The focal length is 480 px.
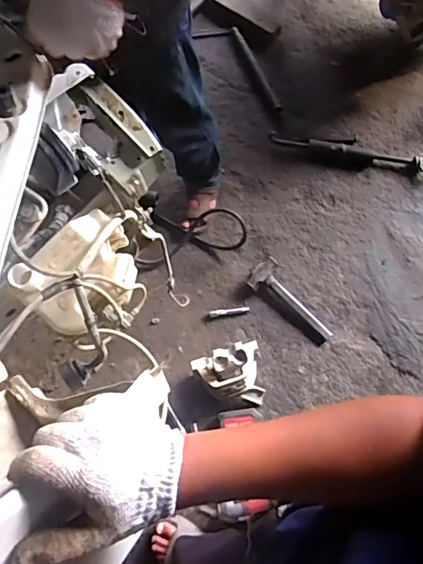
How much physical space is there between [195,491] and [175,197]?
124.9 centimetres

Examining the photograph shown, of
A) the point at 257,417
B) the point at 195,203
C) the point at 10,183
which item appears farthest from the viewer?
the point at 195,203

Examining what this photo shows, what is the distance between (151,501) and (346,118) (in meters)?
1.518

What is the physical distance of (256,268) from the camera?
145.0cm

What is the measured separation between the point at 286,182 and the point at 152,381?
1189 millimetres

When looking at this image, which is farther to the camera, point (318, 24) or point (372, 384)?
point (318, 24)

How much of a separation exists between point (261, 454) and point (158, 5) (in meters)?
0.718

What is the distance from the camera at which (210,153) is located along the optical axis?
1.358m

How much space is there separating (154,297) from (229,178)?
47.8 cm

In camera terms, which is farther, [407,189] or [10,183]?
[407,189]

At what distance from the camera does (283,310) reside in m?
1.457

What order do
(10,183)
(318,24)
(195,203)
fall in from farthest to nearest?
(318,24) → (195,203) → (10,183)

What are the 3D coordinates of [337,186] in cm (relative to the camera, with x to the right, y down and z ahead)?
(42.8, -32.3, 157.0)

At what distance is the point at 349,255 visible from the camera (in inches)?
59.04

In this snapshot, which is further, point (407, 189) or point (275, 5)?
point (275, 5)

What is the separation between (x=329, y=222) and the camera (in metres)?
1.536

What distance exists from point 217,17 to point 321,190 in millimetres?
795

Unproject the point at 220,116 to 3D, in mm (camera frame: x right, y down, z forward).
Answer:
(34, -596, 1671)

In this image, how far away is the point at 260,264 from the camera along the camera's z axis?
1458mm

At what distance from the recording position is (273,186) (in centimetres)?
157.8

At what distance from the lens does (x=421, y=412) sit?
432mm

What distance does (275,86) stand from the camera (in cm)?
163.1

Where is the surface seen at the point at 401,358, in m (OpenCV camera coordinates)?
(0.567, 0.226, 1.412)
